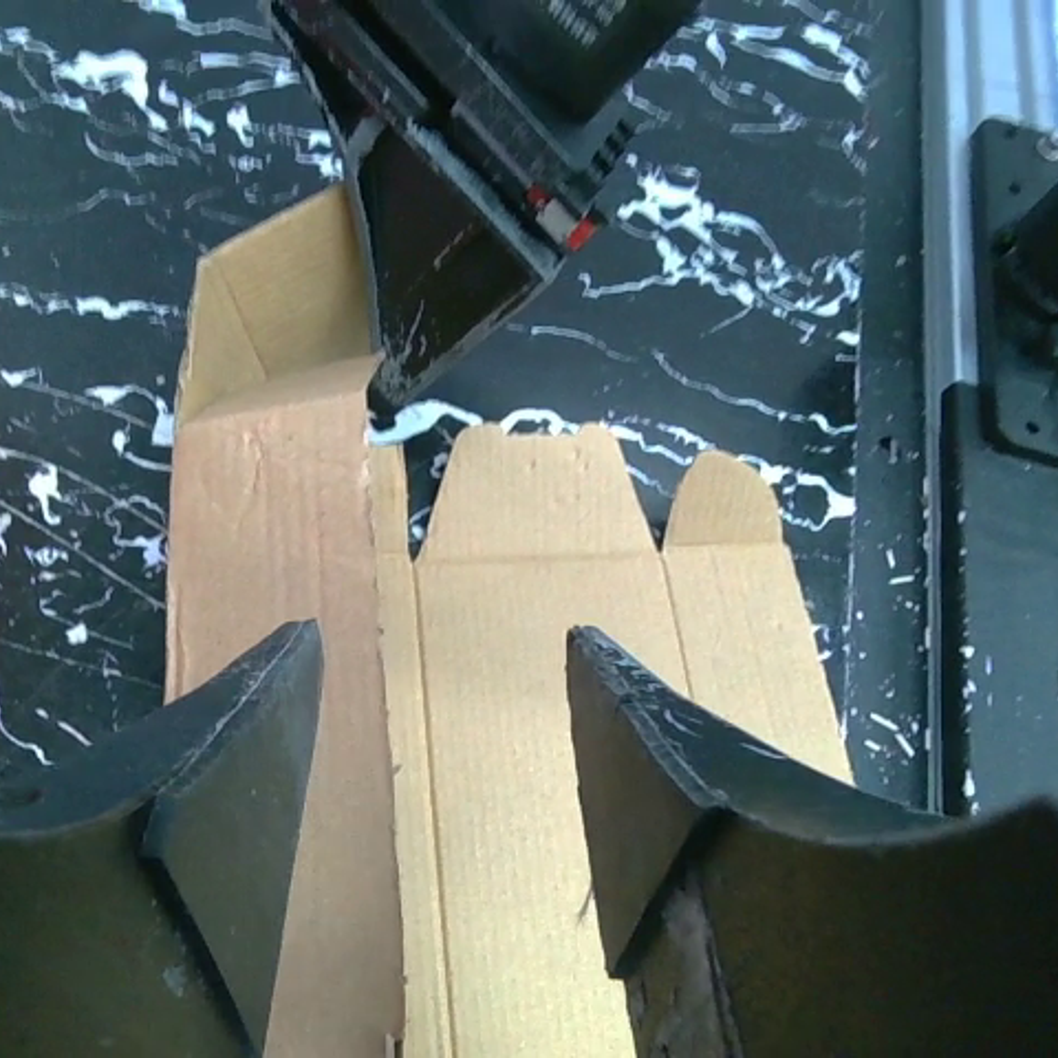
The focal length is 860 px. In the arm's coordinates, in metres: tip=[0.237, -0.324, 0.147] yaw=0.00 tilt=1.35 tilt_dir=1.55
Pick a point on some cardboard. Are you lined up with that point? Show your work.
Cardboard: at (439, 926)
Going straight down, the gripper lands at: (392, 795)
Error right in the picture ≈ 0.015 m
Error up in the picture ≈ -0.037 m
Picture right, in the arm's axes = (cos(yaw), sin(yaw)) = (cos(0.00), sin(0.00)) = (1.000, 0.000)
Picture up, in the arm's axes = (-sin(yaw), cos(yaw)) = (0.000, 1.000)
Move = error right · picture right + error up · picture up = 0.015 · (1.000, 0.000) + (-0.037) · (0.000, 1.000) = (0.015, -0.037) m
New position = tip + move = (0.237, -0.324) + (0.015, -0.037) = (0.252, -0.361) m
Distance to move = √(0.015² + (-0.037)²) = 0.040 m
Lined up (within 0.02 m)? 0.040 ≥ 0.02, so no
